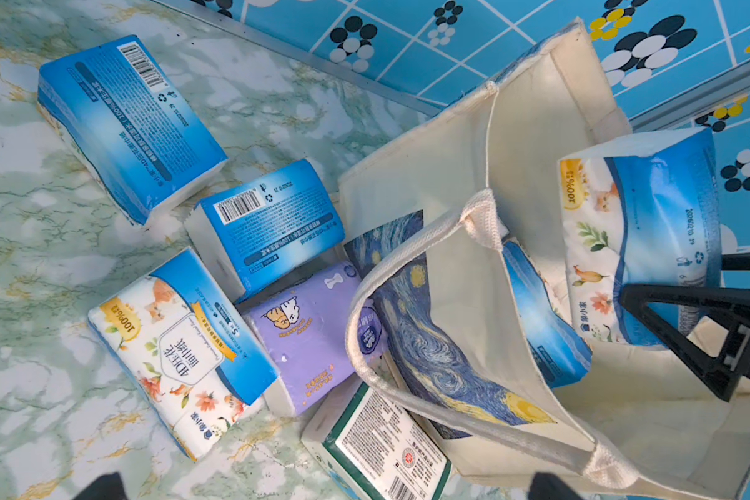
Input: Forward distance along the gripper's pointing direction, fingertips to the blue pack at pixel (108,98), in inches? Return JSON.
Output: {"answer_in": 12.0}
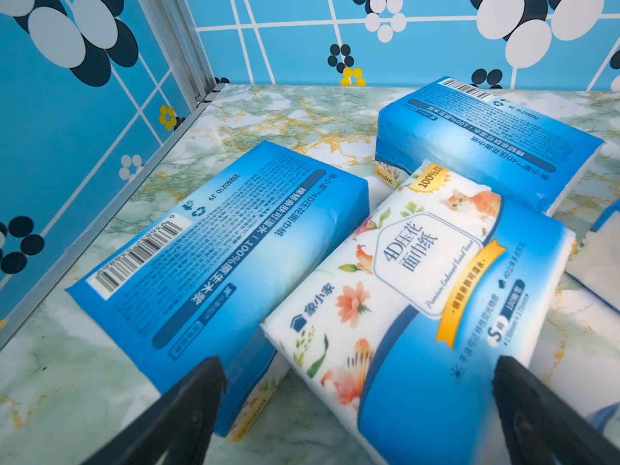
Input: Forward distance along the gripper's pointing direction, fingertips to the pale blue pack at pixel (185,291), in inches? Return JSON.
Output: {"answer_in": 1.3}
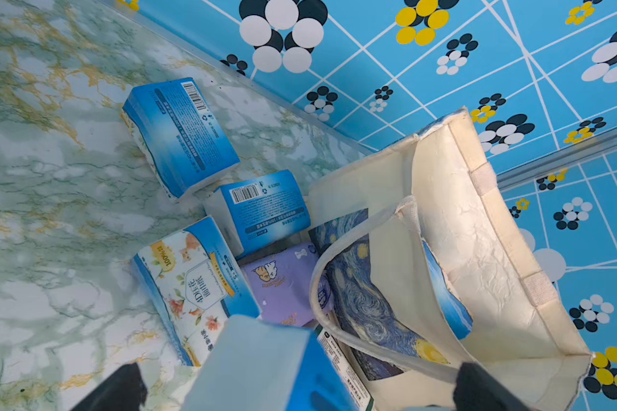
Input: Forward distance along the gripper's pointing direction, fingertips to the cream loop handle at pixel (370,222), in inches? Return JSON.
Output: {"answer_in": 10.2}
